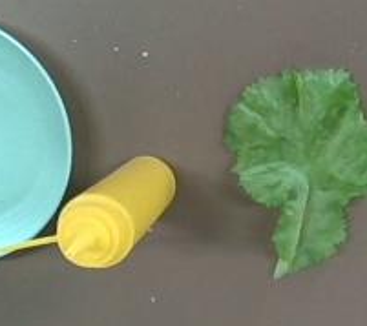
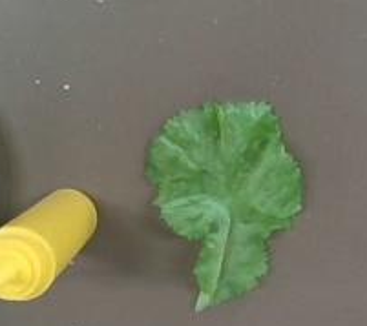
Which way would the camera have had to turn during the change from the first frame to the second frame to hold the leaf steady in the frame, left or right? Left
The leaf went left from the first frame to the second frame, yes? Yes
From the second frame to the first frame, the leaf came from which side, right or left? Left
